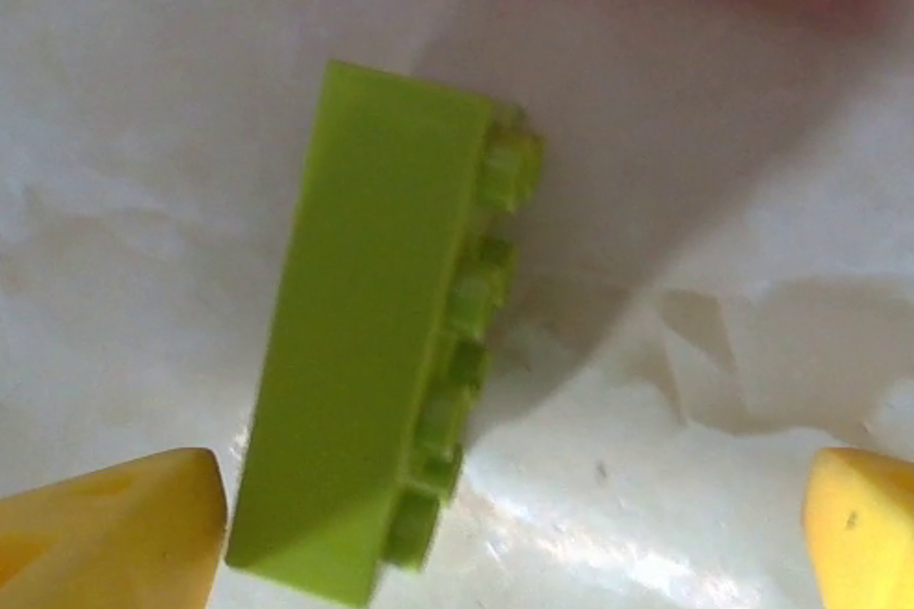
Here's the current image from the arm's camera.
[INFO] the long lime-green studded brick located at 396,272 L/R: Left
